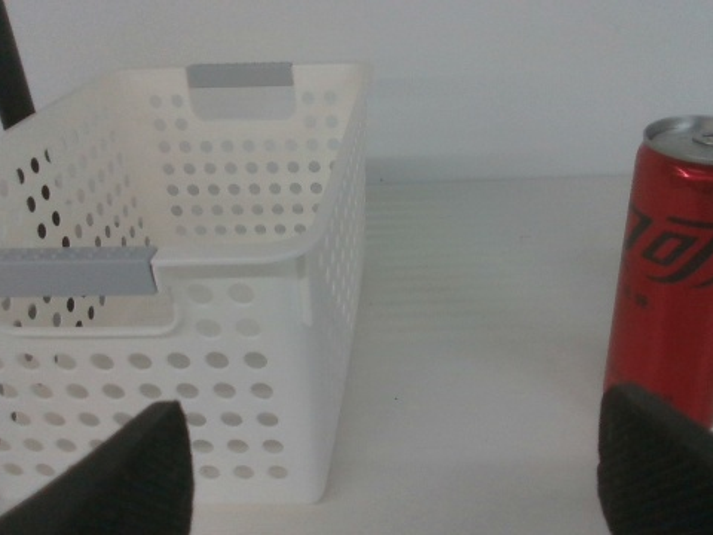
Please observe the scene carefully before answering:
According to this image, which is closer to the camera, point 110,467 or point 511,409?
point 110,467

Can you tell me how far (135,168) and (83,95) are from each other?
81 mm

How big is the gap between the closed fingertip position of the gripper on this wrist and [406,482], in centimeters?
21.2

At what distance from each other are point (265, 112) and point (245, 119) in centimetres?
1.6

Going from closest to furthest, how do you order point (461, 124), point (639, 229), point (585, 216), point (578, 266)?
point (639, 229), point (578, 266), point (585, 216), point (461, 124)

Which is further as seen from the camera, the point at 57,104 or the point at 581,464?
the point at 57,104

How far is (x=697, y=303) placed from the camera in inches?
11.33

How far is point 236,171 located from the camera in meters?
0.497

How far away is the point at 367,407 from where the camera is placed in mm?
366

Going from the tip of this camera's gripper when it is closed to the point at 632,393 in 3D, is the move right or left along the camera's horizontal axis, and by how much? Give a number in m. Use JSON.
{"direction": "right", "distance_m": 0.037}

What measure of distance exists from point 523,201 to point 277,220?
218mm

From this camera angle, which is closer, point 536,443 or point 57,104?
point 536,443

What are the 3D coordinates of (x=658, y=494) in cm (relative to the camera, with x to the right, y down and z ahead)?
(4.4, 3.3, 9.6)

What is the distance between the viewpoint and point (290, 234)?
20.24 inches

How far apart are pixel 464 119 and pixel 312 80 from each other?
0.203 m

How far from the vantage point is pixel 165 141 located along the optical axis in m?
0.499

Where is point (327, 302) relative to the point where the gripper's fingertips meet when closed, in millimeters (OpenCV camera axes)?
(-21, -15, 182)

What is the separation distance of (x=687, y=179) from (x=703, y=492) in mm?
210

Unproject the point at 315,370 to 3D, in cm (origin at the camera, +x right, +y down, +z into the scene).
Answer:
(-1.7, 4.3, 28.0)

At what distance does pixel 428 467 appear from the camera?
12.81 inches

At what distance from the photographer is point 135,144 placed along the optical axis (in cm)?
49.7

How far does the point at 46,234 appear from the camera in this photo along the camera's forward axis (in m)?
0.388

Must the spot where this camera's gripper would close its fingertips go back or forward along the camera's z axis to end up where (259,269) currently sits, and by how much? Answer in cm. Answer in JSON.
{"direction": "forward", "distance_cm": 12.3}

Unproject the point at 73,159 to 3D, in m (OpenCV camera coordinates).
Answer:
(-0.172, -0.066, 0.417)

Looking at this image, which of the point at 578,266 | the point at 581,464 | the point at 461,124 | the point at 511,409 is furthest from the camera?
the point at 461,124

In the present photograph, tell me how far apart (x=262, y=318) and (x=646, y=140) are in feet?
0.576

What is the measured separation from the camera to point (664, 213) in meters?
0.276
